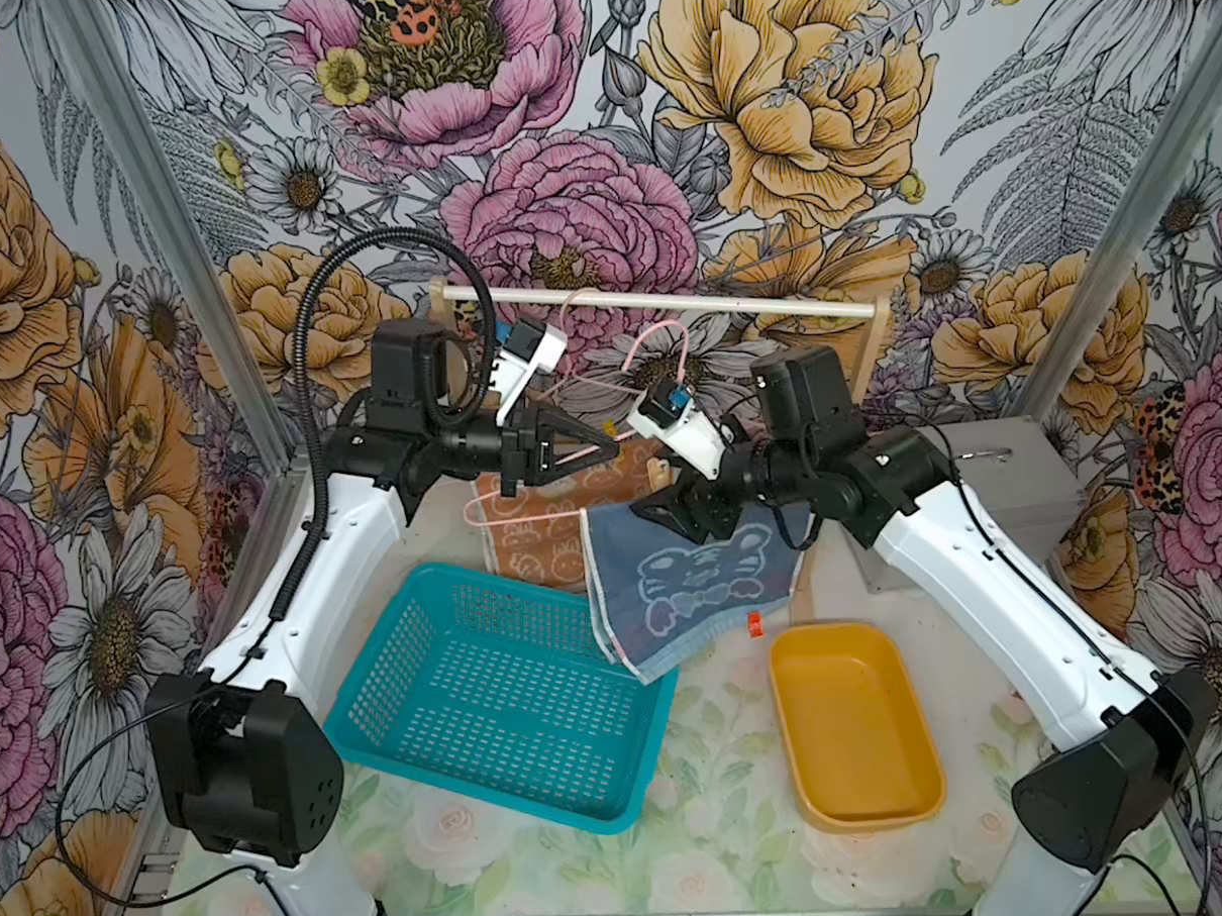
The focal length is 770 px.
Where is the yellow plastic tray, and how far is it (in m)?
(858, 735), 0.923 m
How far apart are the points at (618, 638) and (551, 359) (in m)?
0.362
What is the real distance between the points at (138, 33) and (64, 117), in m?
0.122
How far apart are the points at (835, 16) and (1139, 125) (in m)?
0.393
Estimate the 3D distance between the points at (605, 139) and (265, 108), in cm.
39.0
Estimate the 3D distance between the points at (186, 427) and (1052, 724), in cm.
102.9
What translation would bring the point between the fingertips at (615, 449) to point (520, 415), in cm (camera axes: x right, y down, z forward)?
-8.1, -2.6, -3.5
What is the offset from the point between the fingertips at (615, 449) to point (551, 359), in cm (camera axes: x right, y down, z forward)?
-5.3, -7.2, -4.9
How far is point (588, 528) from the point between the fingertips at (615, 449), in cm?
10.8
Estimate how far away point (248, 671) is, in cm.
46.9
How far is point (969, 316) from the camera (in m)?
1.095
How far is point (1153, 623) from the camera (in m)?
0.954
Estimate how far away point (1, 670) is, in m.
0.708
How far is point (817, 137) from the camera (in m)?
0.906
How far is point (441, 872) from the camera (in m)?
0.827
